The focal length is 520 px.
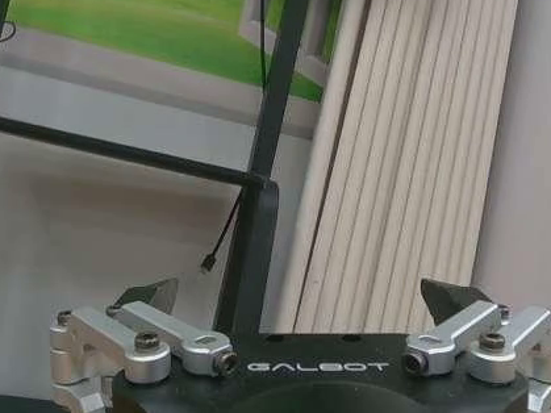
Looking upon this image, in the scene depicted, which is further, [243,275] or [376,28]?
[376,28]

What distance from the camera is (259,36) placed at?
3.534ft

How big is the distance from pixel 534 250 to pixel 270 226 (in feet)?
1.601

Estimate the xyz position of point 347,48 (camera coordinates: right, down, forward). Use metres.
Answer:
(0.143, -0.313, 1.000)

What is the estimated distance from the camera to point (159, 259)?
1.072 meters

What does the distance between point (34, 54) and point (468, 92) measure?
87.1cm

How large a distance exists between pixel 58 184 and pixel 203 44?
1.342 feet

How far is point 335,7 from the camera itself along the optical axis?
3.635ft

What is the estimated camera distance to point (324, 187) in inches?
39.45

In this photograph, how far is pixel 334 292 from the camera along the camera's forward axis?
99.5 cm

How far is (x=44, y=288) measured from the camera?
3.383 feet

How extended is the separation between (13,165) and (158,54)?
0.359 meters

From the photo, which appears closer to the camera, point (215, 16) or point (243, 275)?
point (243, 275)

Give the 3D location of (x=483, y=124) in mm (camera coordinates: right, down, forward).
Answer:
(424, -168, 1042)

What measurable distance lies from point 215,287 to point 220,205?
172 mm

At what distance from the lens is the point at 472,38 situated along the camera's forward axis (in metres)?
1.025

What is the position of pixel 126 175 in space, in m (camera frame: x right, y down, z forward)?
(-0.302, -0.063, 1.045)

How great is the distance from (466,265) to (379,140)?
31.4 centimetres

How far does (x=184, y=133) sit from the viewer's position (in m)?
1.065

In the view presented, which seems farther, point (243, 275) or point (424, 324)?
point (424, 324)

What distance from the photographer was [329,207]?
3.259 feet
